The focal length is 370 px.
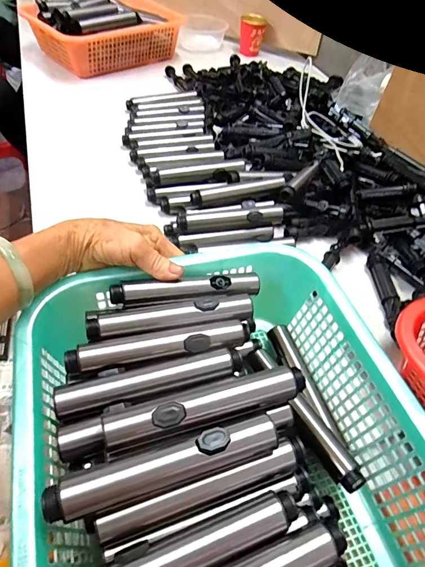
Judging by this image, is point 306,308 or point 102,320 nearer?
point 102,320

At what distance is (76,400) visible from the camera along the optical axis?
28.7 cm

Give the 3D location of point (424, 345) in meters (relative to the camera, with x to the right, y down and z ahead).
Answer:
(0.238, 0.070, 0.420)

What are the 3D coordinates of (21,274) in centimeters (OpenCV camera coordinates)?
(-15.2, -0.7, 29.6)

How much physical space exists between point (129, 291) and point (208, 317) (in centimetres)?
7.8

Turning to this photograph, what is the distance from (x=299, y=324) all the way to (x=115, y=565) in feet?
0.914

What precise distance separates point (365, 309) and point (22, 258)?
40.7cm

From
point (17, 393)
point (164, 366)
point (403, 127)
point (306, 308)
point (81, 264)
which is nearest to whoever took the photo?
point (17, 393)

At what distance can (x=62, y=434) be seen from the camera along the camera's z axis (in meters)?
0.269

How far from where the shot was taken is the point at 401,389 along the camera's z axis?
30.8 cm

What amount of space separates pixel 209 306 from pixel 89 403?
0.129 m

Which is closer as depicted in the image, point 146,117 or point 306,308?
point 306,308

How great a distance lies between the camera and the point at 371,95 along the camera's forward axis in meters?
0.823

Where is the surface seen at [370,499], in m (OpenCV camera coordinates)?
(0.141, 0.193, 0.332)

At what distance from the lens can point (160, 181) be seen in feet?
1.886

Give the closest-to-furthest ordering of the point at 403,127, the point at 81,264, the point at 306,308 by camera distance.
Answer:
the point at 81,264 → the point at 306,308 → the point at 403,127

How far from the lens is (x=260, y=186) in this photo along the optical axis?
0.577 m

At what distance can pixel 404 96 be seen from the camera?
66.7 centimetres

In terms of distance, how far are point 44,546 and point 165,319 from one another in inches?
7.02

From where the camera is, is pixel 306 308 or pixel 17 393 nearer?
pixel 17 393

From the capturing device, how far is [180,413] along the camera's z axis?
0.841ft

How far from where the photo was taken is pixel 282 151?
25.84 inches

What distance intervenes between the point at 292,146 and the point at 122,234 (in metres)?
0.434
